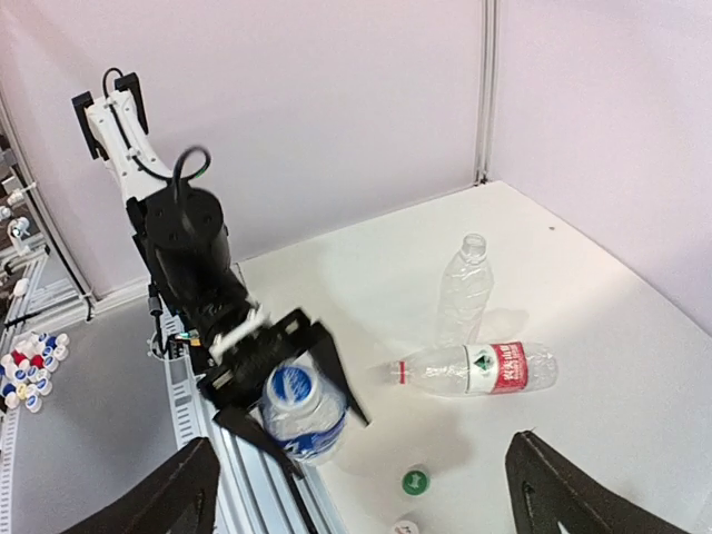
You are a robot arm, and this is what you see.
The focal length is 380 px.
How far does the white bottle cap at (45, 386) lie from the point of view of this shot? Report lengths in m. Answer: 0.504 meters
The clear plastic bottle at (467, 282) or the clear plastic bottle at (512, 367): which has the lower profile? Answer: the clear plastic bottle at (512, 367)
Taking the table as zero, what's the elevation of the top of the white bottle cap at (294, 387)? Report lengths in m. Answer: 0.280 meters
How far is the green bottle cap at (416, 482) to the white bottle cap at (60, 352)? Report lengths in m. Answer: 0.678 meters
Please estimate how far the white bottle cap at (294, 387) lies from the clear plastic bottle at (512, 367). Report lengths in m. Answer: 0.346 meters
